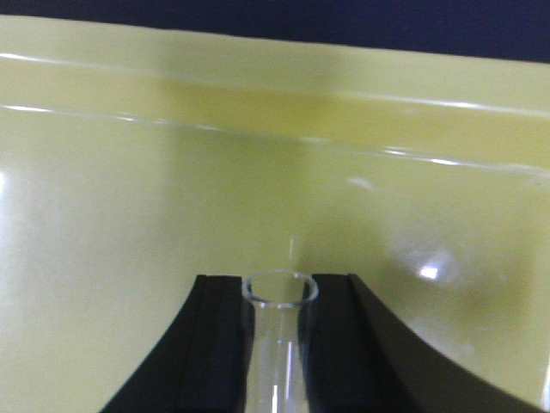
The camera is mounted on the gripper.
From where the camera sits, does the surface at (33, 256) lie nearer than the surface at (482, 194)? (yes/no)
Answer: No
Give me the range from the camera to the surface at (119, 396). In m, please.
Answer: ~0.069 metres
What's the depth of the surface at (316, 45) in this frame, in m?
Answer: ~0.127 metres
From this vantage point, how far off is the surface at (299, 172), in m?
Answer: ~0.156 metres
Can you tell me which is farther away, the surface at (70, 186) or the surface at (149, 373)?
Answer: The surface at (70, 186)
